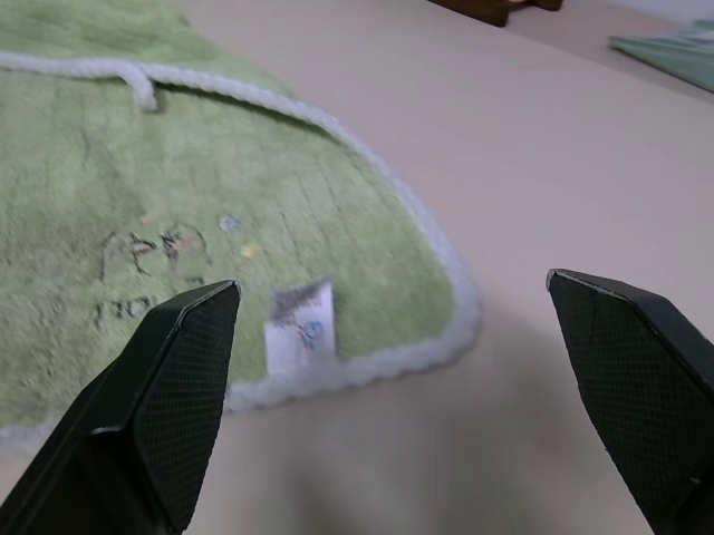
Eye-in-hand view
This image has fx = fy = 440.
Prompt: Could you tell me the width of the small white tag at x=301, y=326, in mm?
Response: 24 millimeters

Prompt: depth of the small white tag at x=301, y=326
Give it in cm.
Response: 15.2 centimeters

